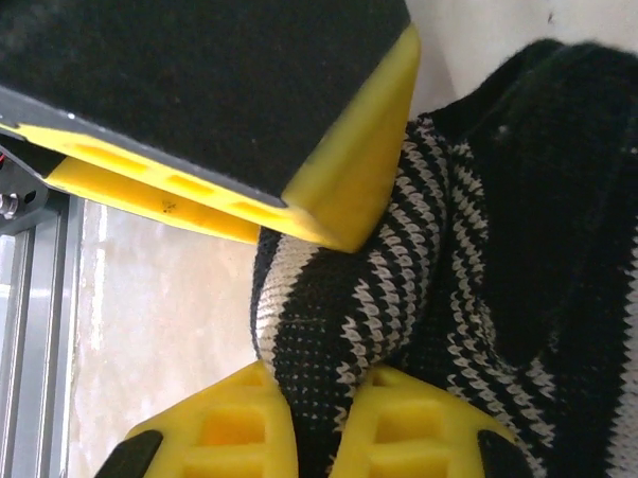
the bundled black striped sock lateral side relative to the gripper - right
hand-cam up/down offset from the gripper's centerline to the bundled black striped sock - 27 mm up
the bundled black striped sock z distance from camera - 82 mm
